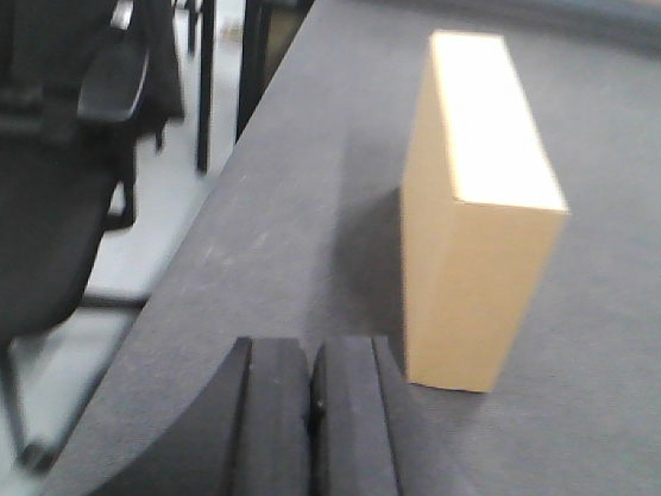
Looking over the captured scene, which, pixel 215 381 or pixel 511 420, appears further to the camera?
pixel 511 420

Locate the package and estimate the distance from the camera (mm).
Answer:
(473, 205), 312 mm

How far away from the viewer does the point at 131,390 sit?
35.9 centimetres

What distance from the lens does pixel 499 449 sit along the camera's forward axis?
373 mm

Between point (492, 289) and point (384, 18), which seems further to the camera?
point (384, 18)

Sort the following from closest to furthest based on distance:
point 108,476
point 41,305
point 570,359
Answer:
point 108,476 < point 570,359 < point 41,305

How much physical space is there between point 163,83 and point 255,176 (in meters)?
0.622

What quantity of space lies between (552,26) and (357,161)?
1.802 feet

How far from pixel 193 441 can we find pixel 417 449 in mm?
31

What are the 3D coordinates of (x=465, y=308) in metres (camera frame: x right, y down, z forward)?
(0.080, 0.036, 0.357)

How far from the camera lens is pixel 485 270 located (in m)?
0.341

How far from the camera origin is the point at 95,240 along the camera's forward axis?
3.144 ft

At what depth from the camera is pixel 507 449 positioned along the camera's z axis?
373mm

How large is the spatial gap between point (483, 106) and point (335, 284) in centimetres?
16.9

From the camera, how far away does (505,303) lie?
1.157ft

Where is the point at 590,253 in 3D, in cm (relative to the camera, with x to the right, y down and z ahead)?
(22.9, 0.5, 53.6)

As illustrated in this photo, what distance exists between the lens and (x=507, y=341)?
369mm

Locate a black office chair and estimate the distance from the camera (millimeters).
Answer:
(29, 164), 1041 millimeters

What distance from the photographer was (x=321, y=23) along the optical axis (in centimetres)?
85.0
